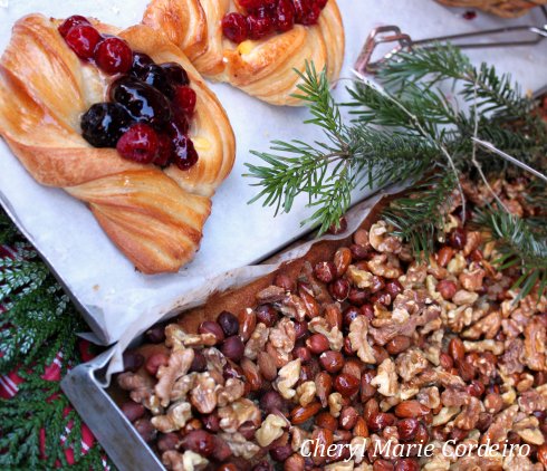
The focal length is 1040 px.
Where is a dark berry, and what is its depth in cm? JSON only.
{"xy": [142, 102], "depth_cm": 49.3}
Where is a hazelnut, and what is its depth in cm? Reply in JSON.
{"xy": [199, 442], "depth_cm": 46.7}
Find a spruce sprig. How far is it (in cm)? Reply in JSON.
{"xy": [333, 160], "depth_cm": 52.9}
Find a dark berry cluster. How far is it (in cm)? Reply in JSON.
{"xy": [135, 101], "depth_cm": 49.3}
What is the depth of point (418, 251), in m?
0.568
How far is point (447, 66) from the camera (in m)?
0.608
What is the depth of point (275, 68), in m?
0.568
